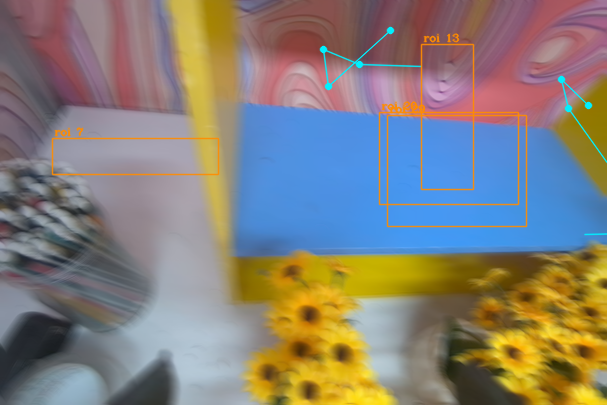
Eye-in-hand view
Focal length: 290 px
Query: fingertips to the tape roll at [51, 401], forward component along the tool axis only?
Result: about 0.119 m
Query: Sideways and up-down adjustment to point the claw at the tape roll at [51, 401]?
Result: left: 0.268 m, down: 0.205 m
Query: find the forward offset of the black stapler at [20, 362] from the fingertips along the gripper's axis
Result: about 0.123 m
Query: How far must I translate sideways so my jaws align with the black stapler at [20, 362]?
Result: left: 0.279 m
